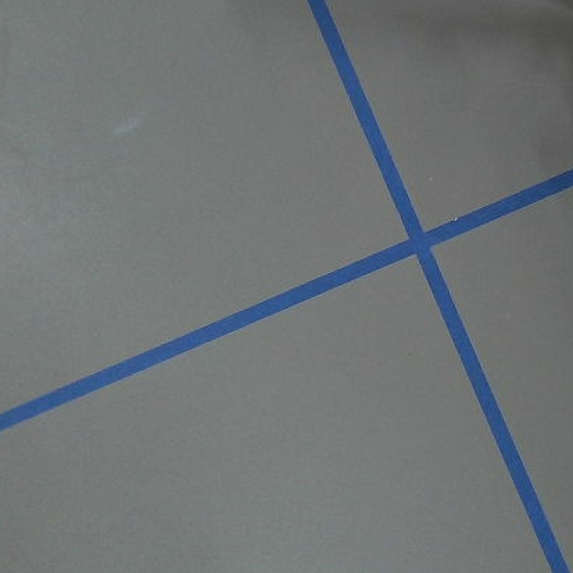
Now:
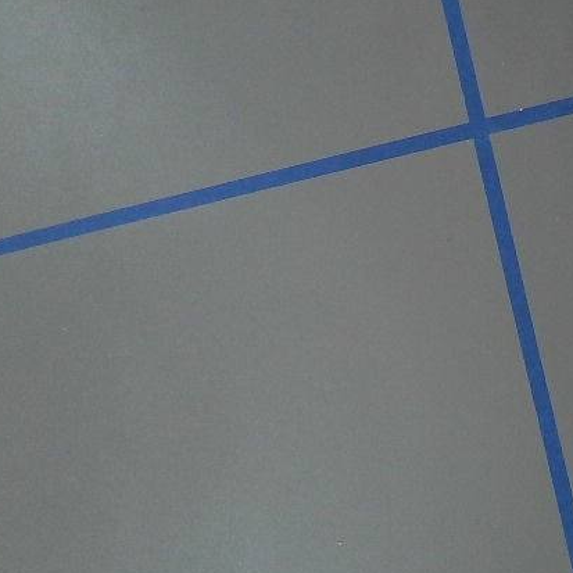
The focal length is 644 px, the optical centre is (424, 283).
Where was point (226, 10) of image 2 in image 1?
[155, 169]
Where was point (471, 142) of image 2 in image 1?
[414, 257]
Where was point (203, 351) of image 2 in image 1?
[187, 505]
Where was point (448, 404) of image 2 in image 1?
[437, 512]
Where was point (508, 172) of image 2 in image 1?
[454, 280]
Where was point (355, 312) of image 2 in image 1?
[331, 440]
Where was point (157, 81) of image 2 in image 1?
[97, 248]
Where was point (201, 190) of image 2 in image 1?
[159, 347]
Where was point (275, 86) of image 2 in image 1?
[215, 235]
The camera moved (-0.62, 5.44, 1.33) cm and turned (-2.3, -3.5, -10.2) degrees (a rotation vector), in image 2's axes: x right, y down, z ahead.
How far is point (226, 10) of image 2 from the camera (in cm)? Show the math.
Same point in image 1: (155, 169)
Lens distortion: small
Corrected for the turn = (155, 169) rotated by (2.3, 3.5, 10.2) degrees = (224, 103)
Shift in y = 103 − 10 = 93 px
Pixels from centre = 103 − 283 = -180 px
Depth = (focal length × move down − pixels from centre × move ahead) / shift = (644 × 5.44 − (-180) × 1.33) / 93 = (3503.36 − (-239.4)) / 93 = 3742.76 / 93 = 40.2 cm
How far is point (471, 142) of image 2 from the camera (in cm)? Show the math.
Same point in image 1: (414, 257)
Lens distortion: small
Corrected for the turn = (414, 257) rotated by (2.3, 3.5, 10.2) degrees = (460, 233)
Shift in y = 233 − 142 = 91 px
Pixels from centre = 233 − 283 = -50 px
Depth = (focal length × move down − pixels from centre × move ahead) / shift = (644 × 5.44 − (-50) × 1.33) / 91 = (3503.36 − (-66.5)) / 91 = 3569.86 / 91 = 39.2 cm
